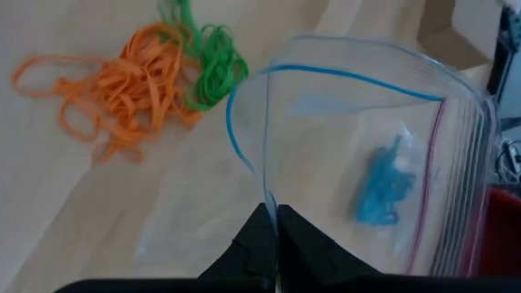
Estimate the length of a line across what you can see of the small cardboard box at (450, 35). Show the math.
Physical span ~ 12.3 cm
Endpoints: (418, 35), (497, 35)
Apparent span = 497 - 418 = 79 px
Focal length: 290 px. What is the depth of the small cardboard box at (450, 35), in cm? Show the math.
Depth = focal length * physical span / apparent span = 290 * 12.3 / 79 = 45.2 cm
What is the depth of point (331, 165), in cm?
37.3
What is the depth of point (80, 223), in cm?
25.1
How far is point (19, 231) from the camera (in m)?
0.232
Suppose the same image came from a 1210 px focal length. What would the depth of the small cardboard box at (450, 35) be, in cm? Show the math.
Depth = focal length * physical span / apparent span = 1210 * 12.3 / 79 = 188.4 cm
